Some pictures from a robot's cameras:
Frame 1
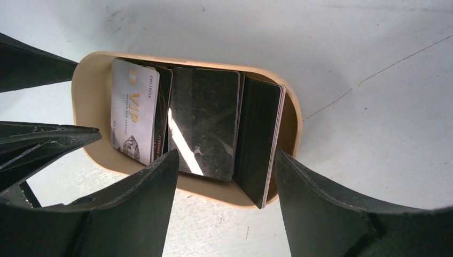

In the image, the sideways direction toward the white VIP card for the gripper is left.
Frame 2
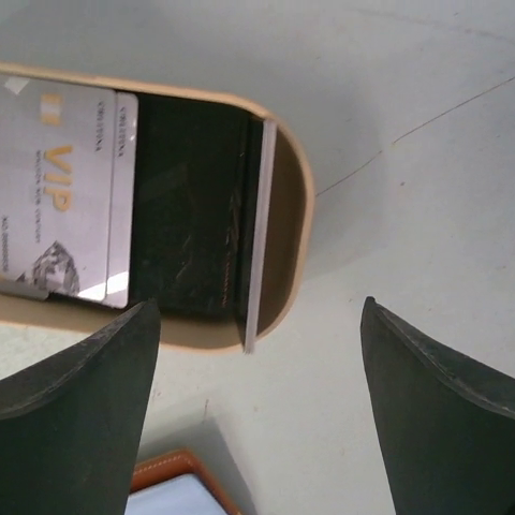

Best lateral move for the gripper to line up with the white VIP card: left.
